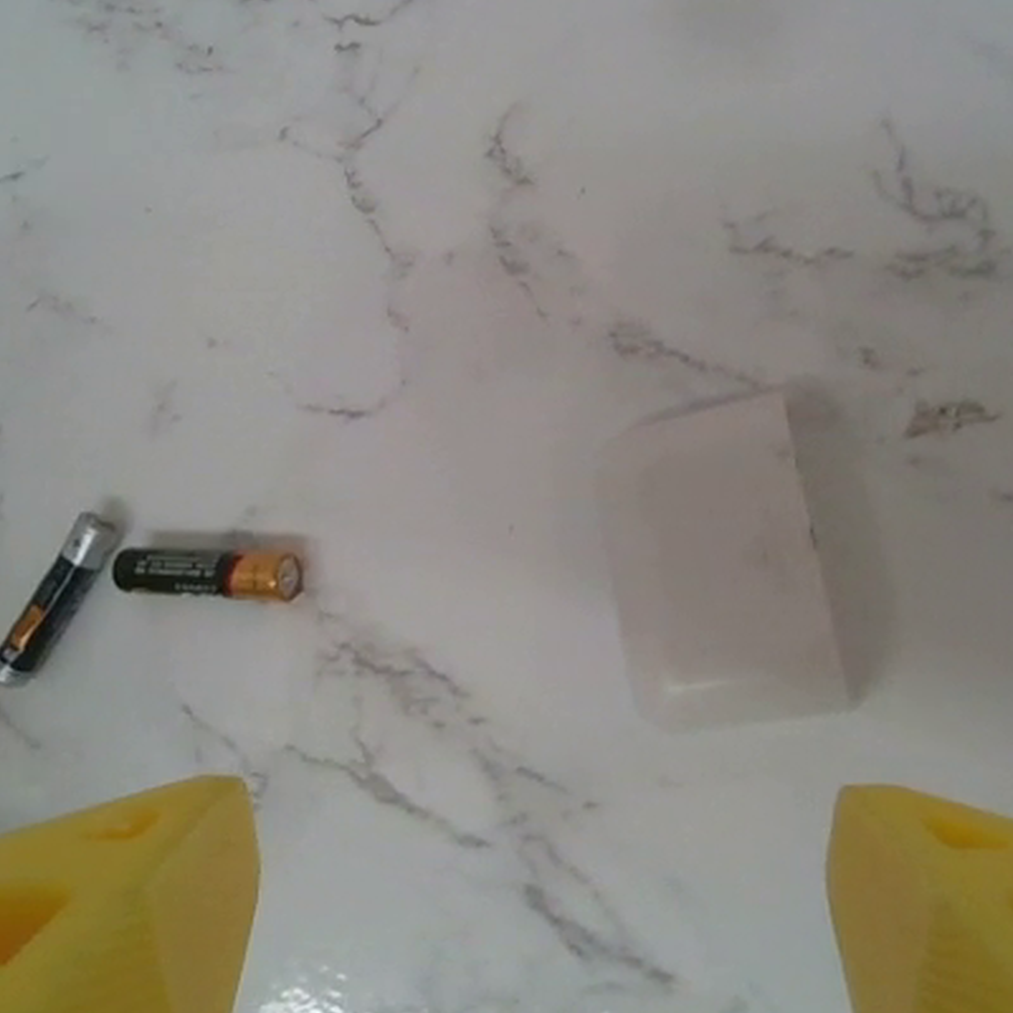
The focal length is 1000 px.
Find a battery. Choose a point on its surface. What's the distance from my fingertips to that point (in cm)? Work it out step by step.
Where the fingertips would meet: pixel (542, 831), depth ≈ 9.3 cm
Battery: pixel (94, 538), depth ≈ 22.2 cm
Forward = object depth − fingertip depth = 22.2 − 9.3 = 12.9 cm
Right of the fingertips ≈ -9.9 cm
Down from the fingertips ≈ -1.5 cm
Straight-line distance = √(forward² + right² + down²) = √(12.9² + (-9.9)² + (-1.5)²) = 16.3 cm
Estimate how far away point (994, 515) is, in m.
0.163
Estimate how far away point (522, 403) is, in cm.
19.7
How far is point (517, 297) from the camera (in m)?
0.202
